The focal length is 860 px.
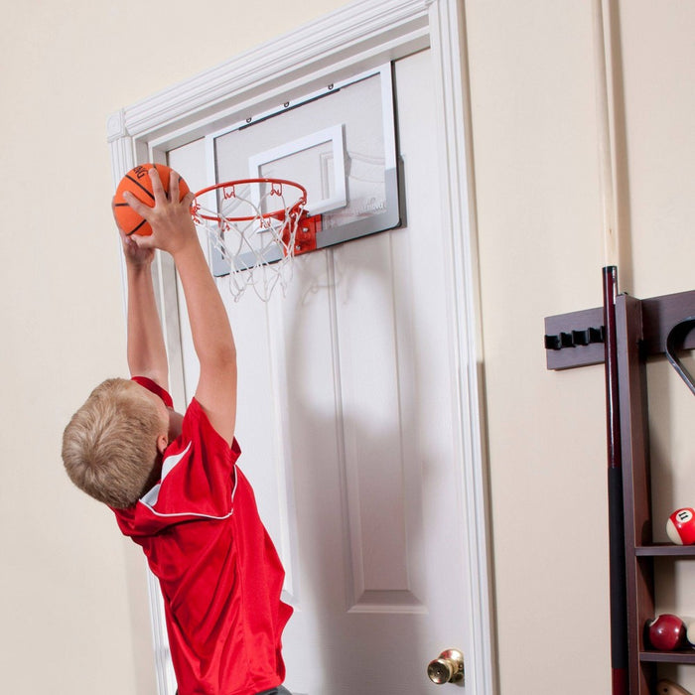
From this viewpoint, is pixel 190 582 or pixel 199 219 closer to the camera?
pixel 190 582

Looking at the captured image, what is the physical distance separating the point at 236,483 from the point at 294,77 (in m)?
0.97

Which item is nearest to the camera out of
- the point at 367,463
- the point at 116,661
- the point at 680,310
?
the point at 680,310

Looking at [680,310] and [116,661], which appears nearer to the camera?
[680,310]

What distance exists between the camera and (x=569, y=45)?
1499 millimetres

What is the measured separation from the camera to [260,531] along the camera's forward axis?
158 centimetres

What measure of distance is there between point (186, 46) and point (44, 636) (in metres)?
1.72

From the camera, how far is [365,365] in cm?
187

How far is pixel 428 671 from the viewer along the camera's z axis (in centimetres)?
168

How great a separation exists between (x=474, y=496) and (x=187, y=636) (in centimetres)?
57

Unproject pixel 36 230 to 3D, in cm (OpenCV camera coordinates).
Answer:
(-92, -34, 253)

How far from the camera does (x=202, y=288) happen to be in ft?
4.96

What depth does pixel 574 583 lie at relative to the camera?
1.47 m

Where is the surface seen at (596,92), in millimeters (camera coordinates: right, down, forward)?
(411, -421, 1415)

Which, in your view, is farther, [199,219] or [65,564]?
[65,564]

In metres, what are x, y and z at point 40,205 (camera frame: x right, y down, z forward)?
(-0.90, -0.42, 2.51)

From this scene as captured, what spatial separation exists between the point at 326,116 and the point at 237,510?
93 cm

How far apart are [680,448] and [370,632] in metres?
0.82

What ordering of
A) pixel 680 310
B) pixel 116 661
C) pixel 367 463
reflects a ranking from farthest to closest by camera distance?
pixel 116 661 → pixel 367 463 → pixel 680 310

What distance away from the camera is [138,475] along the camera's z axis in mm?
1405

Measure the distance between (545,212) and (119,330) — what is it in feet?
4.12

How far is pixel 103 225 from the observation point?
234 centimetres

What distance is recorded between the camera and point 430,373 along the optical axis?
5.81ft
